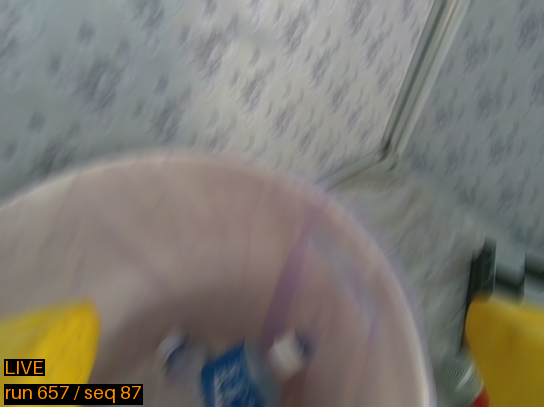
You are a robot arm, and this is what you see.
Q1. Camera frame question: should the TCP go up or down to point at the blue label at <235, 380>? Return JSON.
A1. {"estimate": "down"}

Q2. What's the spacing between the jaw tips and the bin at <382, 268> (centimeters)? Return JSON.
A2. {"estimate_cm": 13.3}

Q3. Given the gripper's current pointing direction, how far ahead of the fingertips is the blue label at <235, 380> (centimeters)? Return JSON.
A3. {"estimate_cm": 14.0}

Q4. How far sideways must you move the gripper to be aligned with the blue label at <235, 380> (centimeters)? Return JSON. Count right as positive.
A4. {"right_cm": -3.7}

